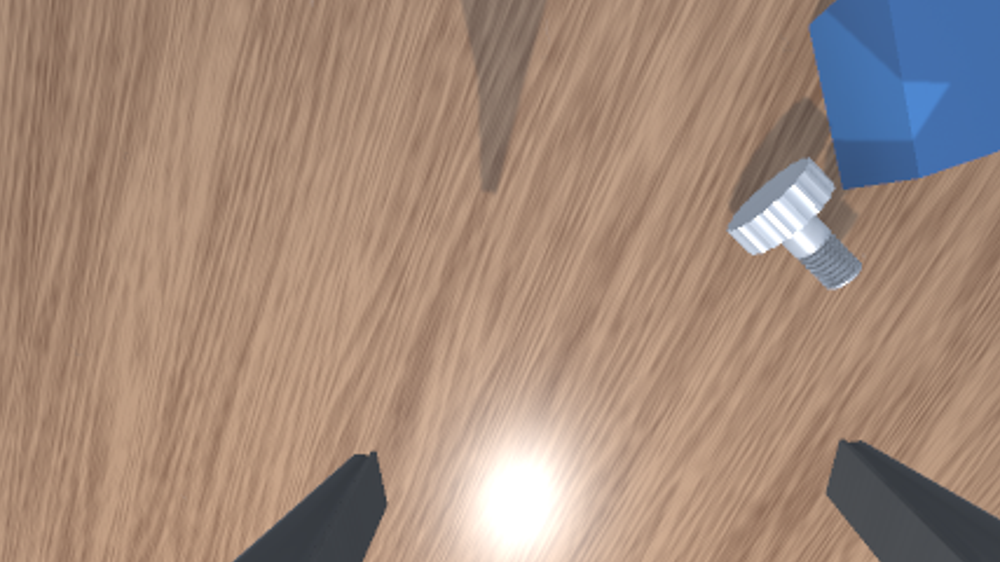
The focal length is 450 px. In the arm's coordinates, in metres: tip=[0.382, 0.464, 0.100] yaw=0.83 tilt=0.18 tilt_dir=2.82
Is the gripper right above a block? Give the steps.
Block: pixel (942, 52)
Going straight down, the gripper lands at: (597, 366)
Offset right in the picture: about 0.081 m
Offset up in the picture: about 0.088 m
Picture right, in the arm's axes = (cos(yaw), sin(yaw)) = (cos(0.83), sin(0.83)) = (0.675, 0.738)
Picture up, in the arm's axes = (-sin(yaw), cos(yaw)) = (-0.738, 0.675)
Move = offset right * picture right + offset up * picture up = 0.081 * (0.675, 0.738) + 0.088 * (-0.738, 0.675) = (-0.010, 0.119) m
Target = tip + move = (0.382, 0.464) + (-0.010, 0.119) = (0.372, 0.583) m
Distance to move = sqrt((-0.010)^2 + 0.119^2) = 0.119 m
Lined up (within 0.02 m)? 0.119 >= 0.02, so no
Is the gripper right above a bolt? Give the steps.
Bolt: pixel (790, 218)
Going straight down, the gripper lands at: (597, 366)
Offset right in the picture: about 0.053 m
Offset up in the picture: about 0.051 m
Picture right, in the arm's axes = (cos(yaw), sin(yaw)) = (cos(0.83), sin(0.83)) = (0.675, 0.738)
Picture up, in the arm's axes = (-sin(yaw), cos(yaw)) = (-0.738, 0.675)
Move = offset right * picture right + offset up * picture up = 0.053 * (0.675, 0.738) + 0.051 * (-0.738, 0.675) = (-0.002, 0.074) m
Target = tip + move = (0.382, 0.464) + (-0.002, 0.074) = (0.380, 0.538) m
Distance to move = sqrt((-0.002)^2 + 0.074^2) = 0.074 m
Lined up (within 0.02 m)? 0.074 >= 0.02, so no
